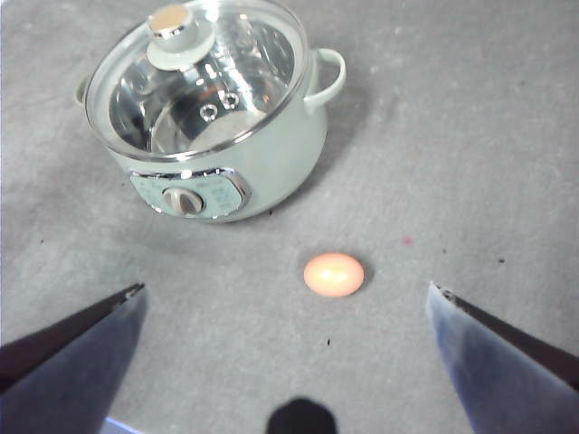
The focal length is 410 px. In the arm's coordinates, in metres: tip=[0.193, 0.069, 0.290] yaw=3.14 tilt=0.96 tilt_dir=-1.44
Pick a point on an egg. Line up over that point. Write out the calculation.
Egg: at (334, 274)
Spot straight below the gripper: (352, 424)
Gap right in the image ≈ -0.006 m
Gap up in the image ≈ 0.121 m
Image right, in the arm's axes = (cos(yaw), sin(yaw)) = (cos(3.14), sin(3.14)) = (-1.000, 0.002)
Image up, in the arm's axes = (-sin(yaw), cos(yaw)) = (-0.002, -1.000)
Move = gap right · image right + gap up · image up = -0.006 · (-1.000, 0.002) + 0.121 · (-0.002, -1.000) = (0.006, -0.121) m
New position = tip + move = (0.193, 0.069) + (0.006, -0.121) = (0.199, -0.052) m
Length of the move = √(0.006² + (-0.121)²) = 0.121 m
Lined up before the move (within 0.02 m)? 0.121 ≥ 0.02, so no
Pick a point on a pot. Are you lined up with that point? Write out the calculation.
Pot: at (213, 108)
Spot straight below the gripper: (352, 424)
Gap right in the image ≈ -0.143 m
Gap up in the image ≈ 0.343 m
Image right, in the arm's axes = (cos(yaw), sin(yaw)) = (cos(3.14), sin(3.14)) = (-1.000, 0.002)
Image up, in the arm's axes = (-sin(yaw), cos(yaw)) = (-0.002, -1.000)
Move = gap right · image right + gap up · image up = -0.143 · (-1.000, 0.002) + 0.343 · (-0.002, -1.000) = (0.142, -0.343) m
New position = tip + move = (0.193, 0.069) + (0.142, -0.343) = (0.335, -0.274) m
Length of the move = √(0.142² + (-0.343)²) = 0.371 m
Lined up (within 0.02 m)? 0.371 ≥ 0.02, so no
